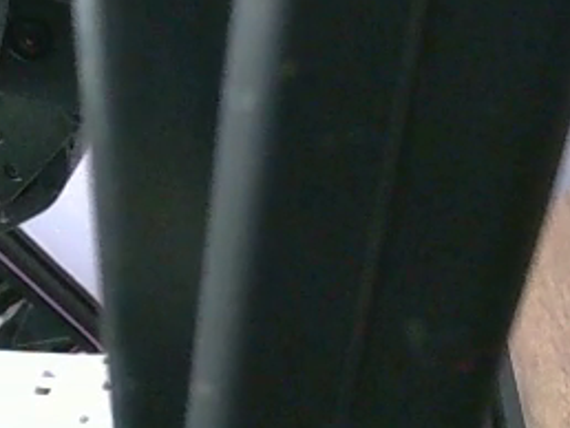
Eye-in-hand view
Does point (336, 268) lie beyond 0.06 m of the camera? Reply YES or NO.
NO
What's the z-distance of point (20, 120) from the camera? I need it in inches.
10 in
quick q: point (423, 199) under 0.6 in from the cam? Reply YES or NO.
NO
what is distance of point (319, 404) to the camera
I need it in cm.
4 cm
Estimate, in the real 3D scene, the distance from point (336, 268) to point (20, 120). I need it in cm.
24 cm
